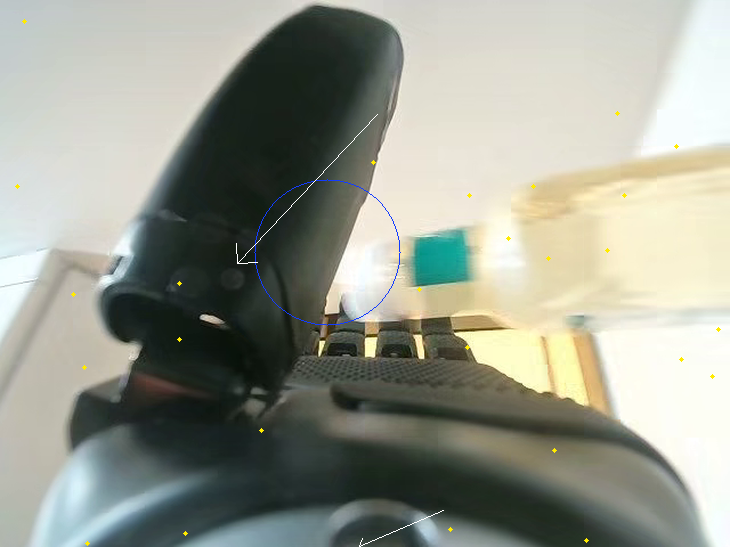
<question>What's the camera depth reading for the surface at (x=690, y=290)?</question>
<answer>104 millimetres</answer>
